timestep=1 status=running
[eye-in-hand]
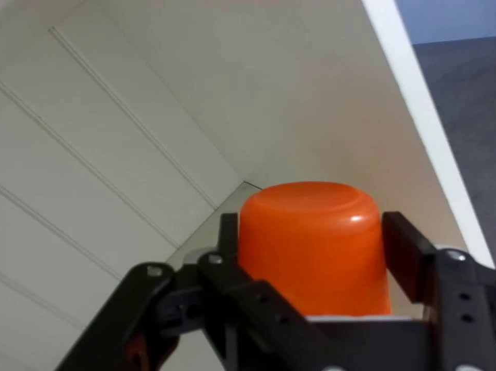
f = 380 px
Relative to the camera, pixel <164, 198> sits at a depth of 419 millimetres.
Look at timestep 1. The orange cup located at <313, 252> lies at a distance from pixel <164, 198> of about 306 millimetres.
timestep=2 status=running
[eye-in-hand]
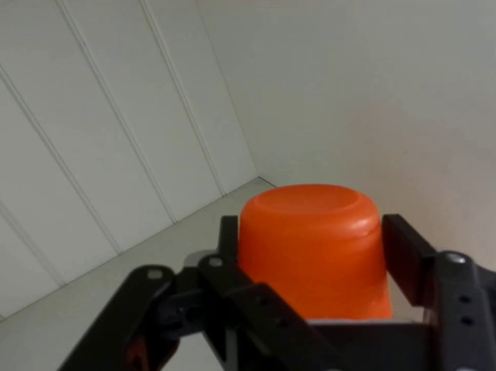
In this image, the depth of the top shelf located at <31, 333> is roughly 349 millimetres.
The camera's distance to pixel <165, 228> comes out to 423 millimetres.
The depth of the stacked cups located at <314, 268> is 135 millimetres.
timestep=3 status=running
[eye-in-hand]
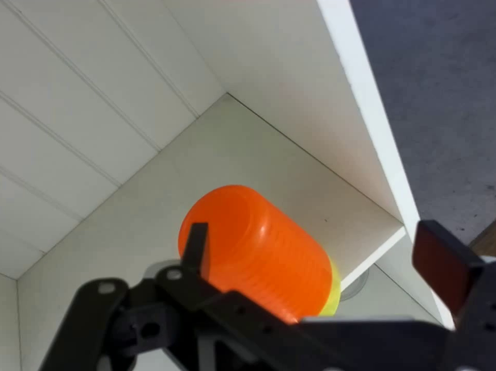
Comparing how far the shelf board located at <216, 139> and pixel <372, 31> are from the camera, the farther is pixel <372, 31>.
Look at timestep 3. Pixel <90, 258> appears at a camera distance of 426 millimetres.
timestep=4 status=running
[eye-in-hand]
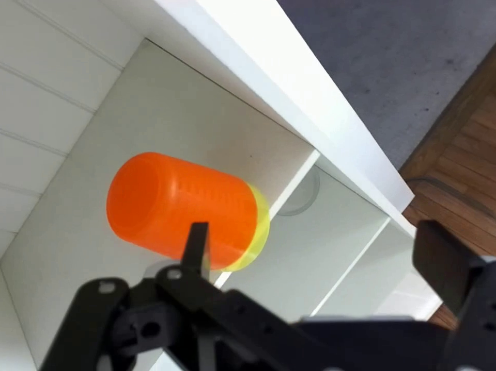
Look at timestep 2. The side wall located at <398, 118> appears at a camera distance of 200 millimetres.
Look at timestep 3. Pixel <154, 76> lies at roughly 420 millimetres from the camera.
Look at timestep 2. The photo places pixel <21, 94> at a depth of 321 millimetres.
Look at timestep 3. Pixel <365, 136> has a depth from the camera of 199 millimetres.
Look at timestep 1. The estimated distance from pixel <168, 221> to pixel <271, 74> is 264 millimetres.
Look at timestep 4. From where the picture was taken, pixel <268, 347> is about 78 millimetres away.
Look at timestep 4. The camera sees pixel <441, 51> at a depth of 1980 millimetres.
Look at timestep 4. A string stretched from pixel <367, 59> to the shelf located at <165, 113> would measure 2020 millimetres.
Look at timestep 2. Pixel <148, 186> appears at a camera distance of 398 millimetres.
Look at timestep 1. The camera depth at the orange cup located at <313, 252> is 135 millimetres.
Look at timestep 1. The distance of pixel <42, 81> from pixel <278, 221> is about 292 millimetres.
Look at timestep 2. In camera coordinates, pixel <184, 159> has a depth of 405 millimetres.
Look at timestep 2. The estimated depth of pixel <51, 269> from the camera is 386 millimetres.
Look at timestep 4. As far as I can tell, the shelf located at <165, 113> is 401 millimetres from the camera.
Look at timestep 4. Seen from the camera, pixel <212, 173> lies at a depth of 264 millimetres.
